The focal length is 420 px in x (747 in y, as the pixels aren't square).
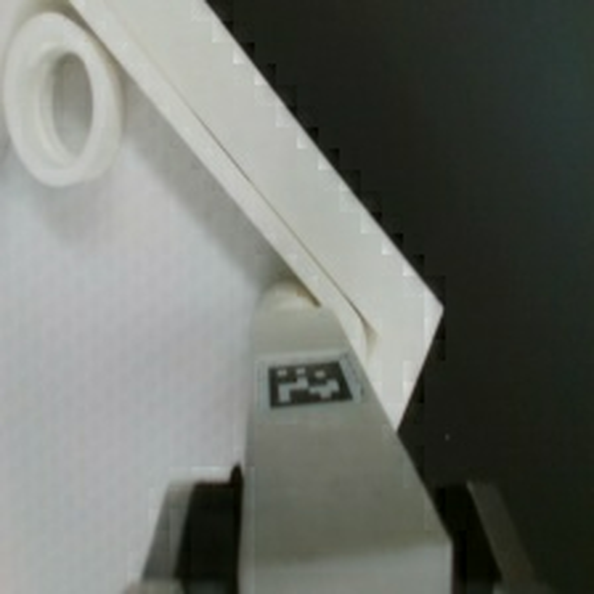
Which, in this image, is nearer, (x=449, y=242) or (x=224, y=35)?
(x=224, y=35)

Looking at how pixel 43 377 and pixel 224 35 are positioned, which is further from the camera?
pixel 43 377

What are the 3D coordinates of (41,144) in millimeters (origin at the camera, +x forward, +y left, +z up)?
(151, 93, 30)

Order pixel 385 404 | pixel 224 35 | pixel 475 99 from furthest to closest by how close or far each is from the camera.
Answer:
pixel 475 99, pixel 385 404, pixel 224 35

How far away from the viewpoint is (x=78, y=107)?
0.543ft

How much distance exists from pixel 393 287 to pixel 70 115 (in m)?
0.133

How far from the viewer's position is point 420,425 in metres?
0.208

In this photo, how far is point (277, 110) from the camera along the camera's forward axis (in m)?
0.155

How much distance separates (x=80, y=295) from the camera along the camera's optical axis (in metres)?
0.178

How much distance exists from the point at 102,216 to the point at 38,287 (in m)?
0.031

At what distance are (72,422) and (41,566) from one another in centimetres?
4.1

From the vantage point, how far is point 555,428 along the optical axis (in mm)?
218

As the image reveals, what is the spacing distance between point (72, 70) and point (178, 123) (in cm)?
4.9

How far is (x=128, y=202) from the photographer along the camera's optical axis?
0.176 m

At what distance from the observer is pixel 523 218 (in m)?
0.203

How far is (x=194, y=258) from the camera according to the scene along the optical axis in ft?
0.597

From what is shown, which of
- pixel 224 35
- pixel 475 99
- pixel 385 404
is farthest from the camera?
pixel 475 99

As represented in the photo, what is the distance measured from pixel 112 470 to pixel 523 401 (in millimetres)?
199

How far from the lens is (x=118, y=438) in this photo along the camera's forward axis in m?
0.186

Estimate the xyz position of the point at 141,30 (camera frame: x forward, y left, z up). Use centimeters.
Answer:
(14.6, 5.5, 5.1)

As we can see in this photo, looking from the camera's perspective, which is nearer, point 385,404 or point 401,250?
point 385,404

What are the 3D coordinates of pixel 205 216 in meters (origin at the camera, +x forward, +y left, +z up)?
(0.181, 0.041, 0.018)

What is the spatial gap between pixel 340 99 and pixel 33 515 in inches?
6.73
